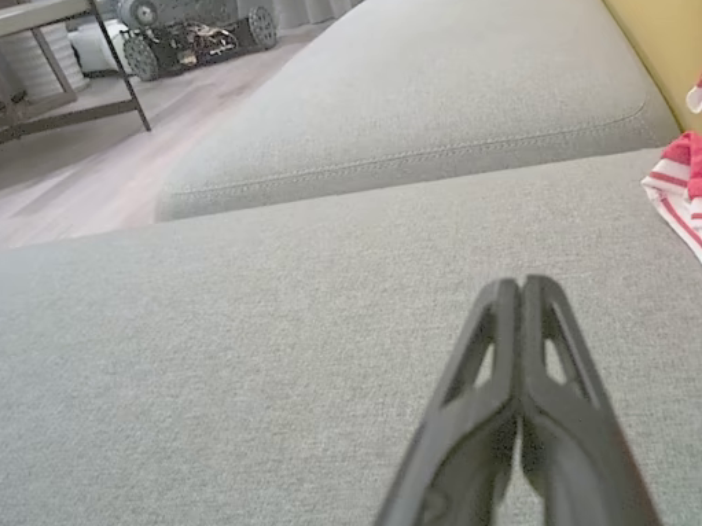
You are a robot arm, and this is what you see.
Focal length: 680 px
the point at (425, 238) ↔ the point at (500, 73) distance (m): 0.409
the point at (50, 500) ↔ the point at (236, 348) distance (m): 0.093
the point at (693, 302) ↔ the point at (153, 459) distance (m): 0.227
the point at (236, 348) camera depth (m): 0.341
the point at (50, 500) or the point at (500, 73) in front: point at (50, 500)
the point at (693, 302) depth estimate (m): 0.262
